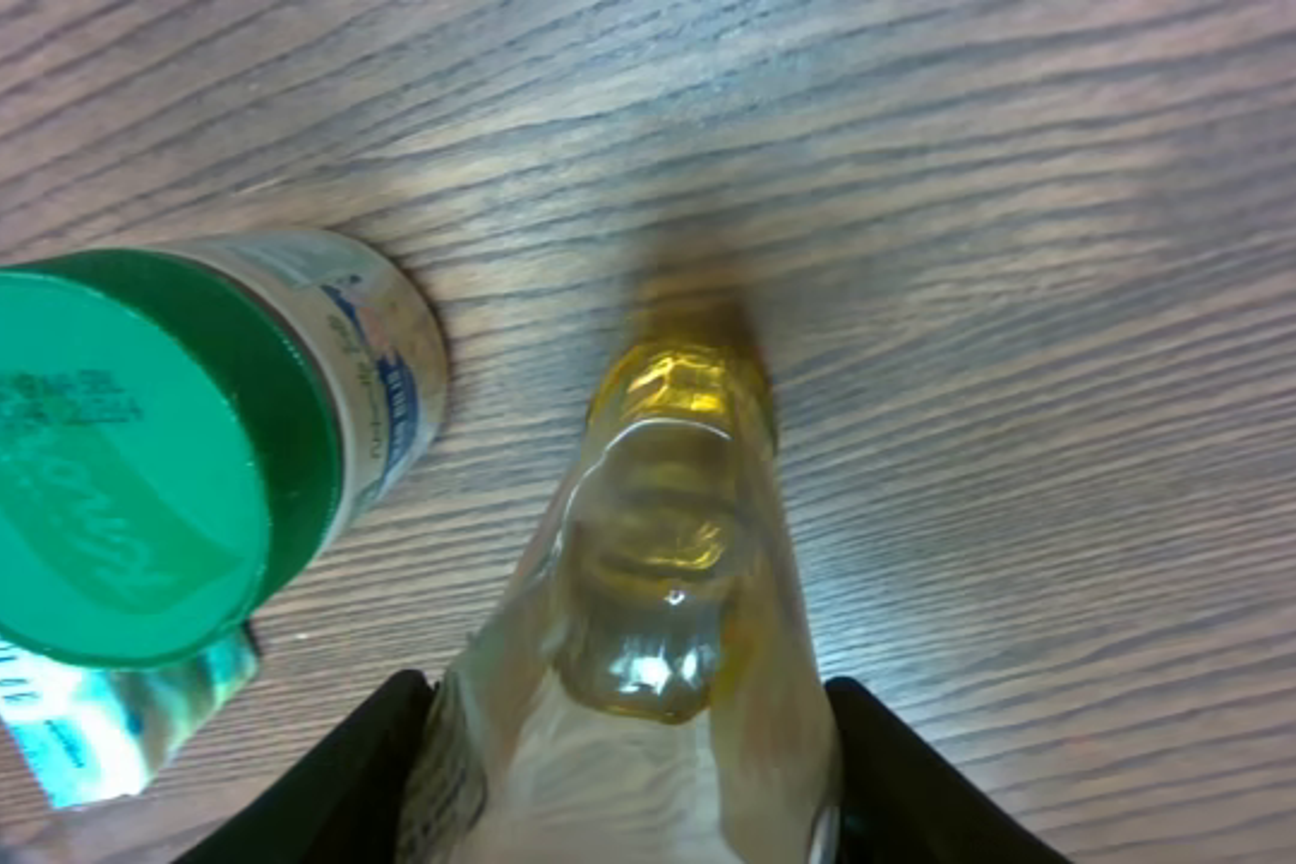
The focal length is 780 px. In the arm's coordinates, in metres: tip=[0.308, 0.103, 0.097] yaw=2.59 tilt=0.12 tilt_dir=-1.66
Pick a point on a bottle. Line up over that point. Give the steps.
Bottle: pixel (634, 740)
Going straight down, the gripper lands at: (675, 435)
Offset right in the picture ≈ 0.000 m
Offset up in the picture ≈ 0.012 m, ignoring height (the point only appears below the landing spot because of the viewpoint)
Picture right, in the arm's axes = (cos(yaw), sin(yaw)) = (cos(2.59), sin(2.59)) = (-0.852, 0.524)
Picture up, in the arm's axes = (-sin(yaw), cos(yaw)) = (-0.524, -0.852)
Move = offset right × picture right + offset up × picture up = 0.000 × (-0.852, 0.524) + 0.012 × (-0.524, -0.852) = (-0.006, -0.010) m
Goal = tip + move = (0.308, 0.103) + (-0.006, -0.010) = (0.302, 0.093) m
Length of the move = √((-0.006)² + (-0.010)²) = 0.012 m
Lined up to begin with (within 0.02 m)? 0.012 < 0.02, so yes
